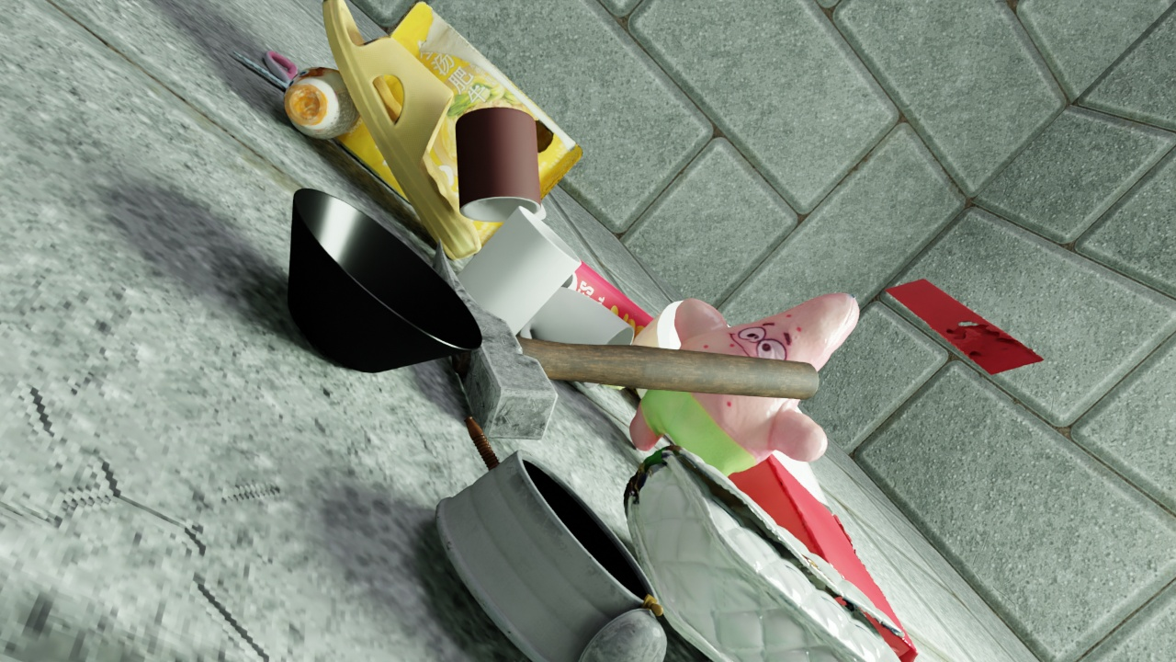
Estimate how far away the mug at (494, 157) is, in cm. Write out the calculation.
Endpoints: (499, 107), (499, 222)
Real size ~ 10.6 cm
Size in pixels = 222 - 107 = 115 px
Focal length ~ 840 px
Depth = focal length * real size / size in pixels = 840 * 10.6 / 115 = 77.4 cm
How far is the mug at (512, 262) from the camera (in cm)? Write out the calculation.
Endpoints: (553, 231), (482, 309)
Real size ~ 9.4 cm
Size in pixels = sqrt((553 - 482)**2 + (309 - 231)**2) = 105 px
Depth = focal length * real size / size in pixels = 840 * 9.4 / 105 = 75.2 cm
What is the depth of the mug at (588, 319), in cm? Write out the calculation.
Endpoints: (532, 317), (635, 333)
Real size ~ 9.6 cm
Size in pixels = sqrt((635 - 532)**2 + (333 - 317)**2) = 104 px
Depth = focal length * real size / size in pixels = 840 * 9.6 / 104 = 77.5 cm
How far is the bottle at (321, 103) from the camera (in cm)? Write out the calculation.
Endpoints: (306, 70), (337, 137)
Real size ~ 6.6 cm
Size in pixels = sqrt((337 - 306)**2 + (137 - 70)**2) = 74 px
Depth = focal length * real size / size in pixels = 840 * 6.6 / 74 = 74.9 cm
